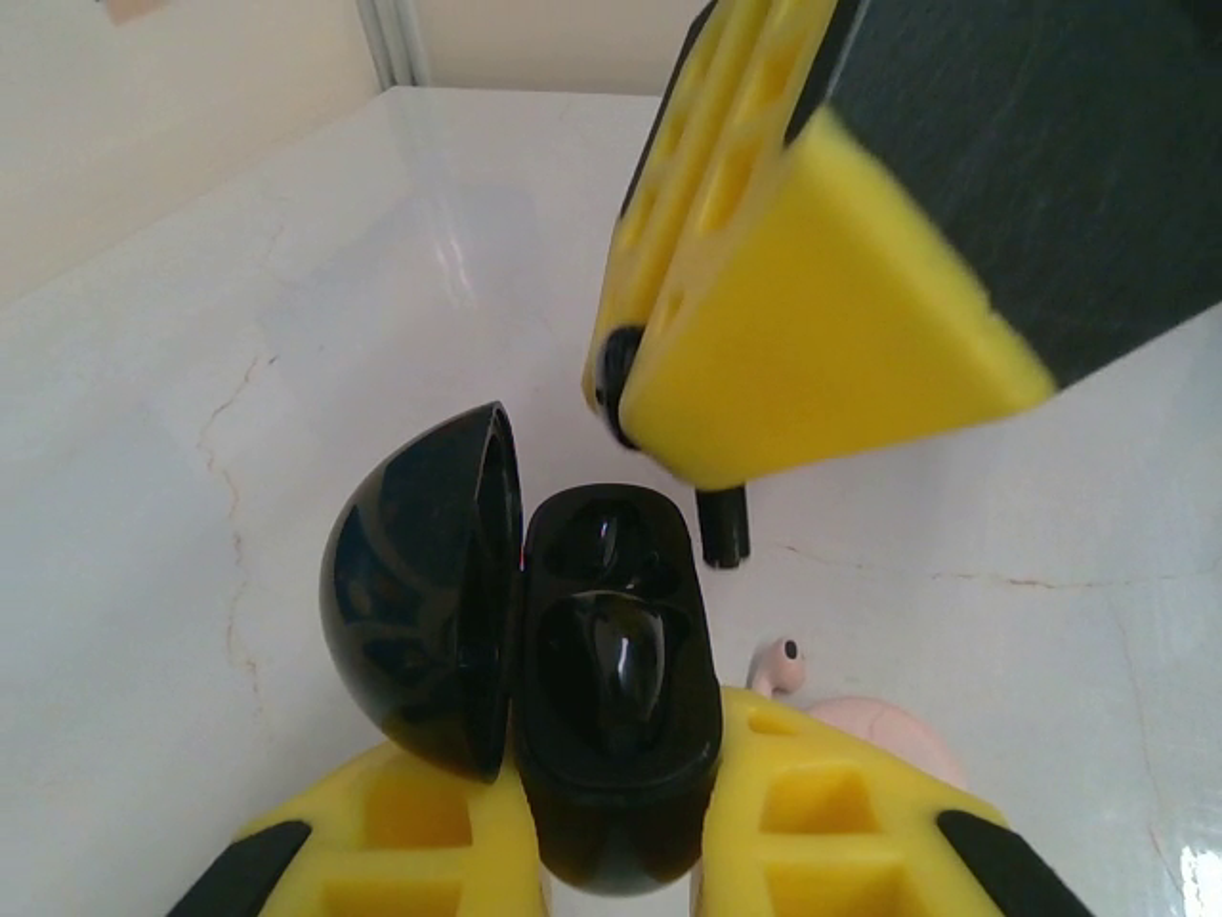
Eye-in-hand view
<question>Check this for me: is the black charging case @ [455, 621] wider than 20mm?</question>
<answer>Yep.</answer>
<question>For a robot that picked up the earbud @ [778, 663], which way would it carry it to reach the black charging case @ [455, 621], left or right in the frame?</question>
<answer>Left.</answer>
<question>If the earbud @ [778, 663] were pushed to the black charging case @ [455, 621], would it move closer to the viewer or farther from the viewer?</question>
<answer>Closer.</answer>
